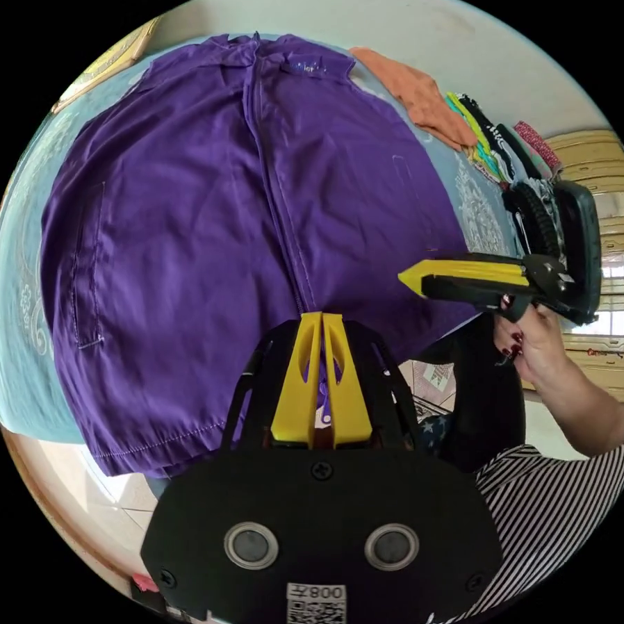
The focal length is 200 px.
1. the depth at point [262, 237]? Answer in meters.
About 0.180 meters
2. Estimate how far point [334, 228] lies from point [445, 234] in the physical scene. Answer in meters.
About 0.249 meters
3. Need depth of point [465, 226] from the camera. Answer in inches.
About 14.6 inches
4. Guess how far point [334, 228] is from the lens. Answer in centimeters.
About 21.4 centimeters
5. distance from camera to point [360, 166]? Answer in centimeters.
About 24.8 centimeters
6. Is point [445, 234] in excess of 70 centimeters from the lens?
No
